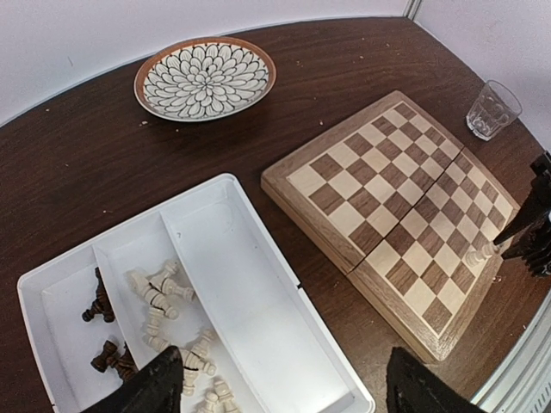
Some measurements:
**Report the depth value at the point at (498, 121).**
39.2 centimetres from the camera.

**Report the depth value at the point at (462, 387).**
25.2 centimetres from the camera.

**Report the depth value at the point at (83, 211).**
29.7 centimetres from the camera.

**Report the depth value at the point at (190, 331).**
25.5 centimetres from the camera.

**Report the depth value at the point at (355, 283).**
28.9 centimetres from the camera.

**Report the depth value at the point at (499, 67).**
53.2 centimetres from the camera.

